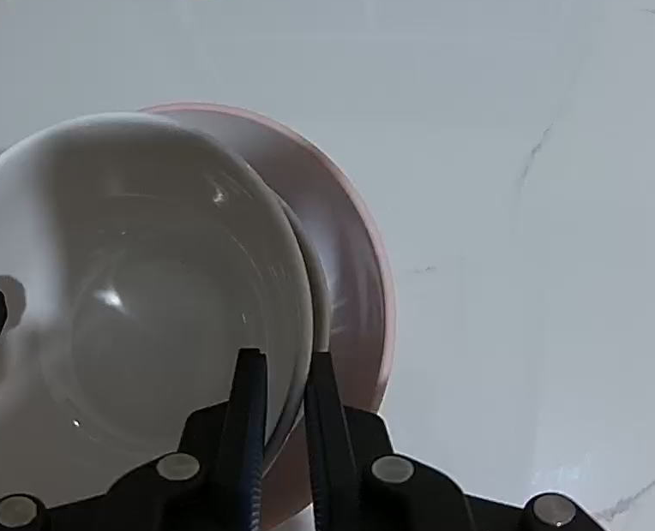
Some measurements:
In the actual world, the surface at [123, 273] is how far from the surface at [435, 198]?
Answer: Just about 14.6 cm.
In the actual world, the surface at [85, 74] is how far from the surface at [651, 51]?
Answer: Just about 34.9 cm.
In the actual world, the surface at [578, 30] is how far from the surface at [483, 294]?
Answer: Just about 16.8 cm.
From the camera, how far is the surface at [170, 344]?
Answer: 16.6 cm.
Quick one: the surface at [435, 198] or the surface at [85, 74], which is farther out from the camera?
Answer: I think the surface at [85, 74].
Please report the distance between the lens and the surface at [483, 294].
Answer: 23.1 cm.
